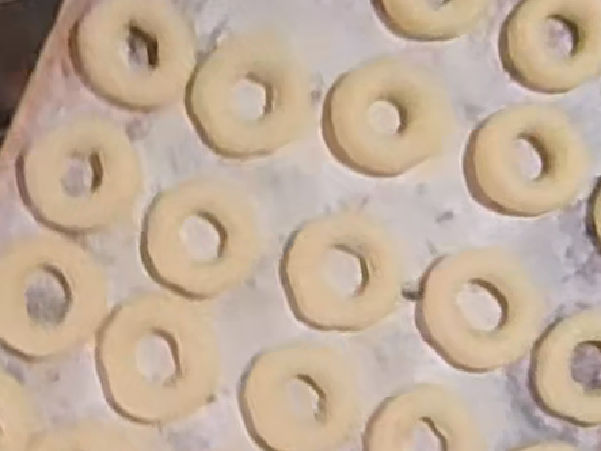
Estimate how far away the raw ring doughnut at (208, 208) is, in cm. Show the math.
Edges: (141, 240), (260, 239)
Real span ≈ 7.1 cm
Apparent span = sqrt((260 - 141)^2 + (240 - 239)^2) = 119 px
Focal length ≈ 1000 px
Depth = focal length * real span / apparent span = 1000 * 7.1 / 119 = 59.7 cm
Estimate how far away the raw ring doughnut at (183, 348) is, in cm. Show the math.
Edges: (157, 293), (157, 423)
Real span ≈ 7.8 cm
Apparent span = 423 - 293 = 130 px
Depth = focal length * real span / apparent span = 1000 * 7.8 / 130 = 60.0 cm
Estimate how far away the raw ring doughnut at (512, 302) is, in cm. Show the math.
Edges: (417, 310), (543, 310)
Real span ≈ 7.7 cm
Apparent span = 543 - 417 = 126 px
Depth = focal length * real span / apparent span = 1000 * 7.7 / 126 = 61.1 cm
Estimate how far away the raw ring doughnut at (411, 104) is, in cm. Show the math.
Edges: (323, 117), (450, 117)
Real span ≈ 7.8 cm
Apparent span = 450 - 323 = 127 px
Depth = focal length * real span / apparent span = 1000 * 7.8 / 127 = 61.4 cm
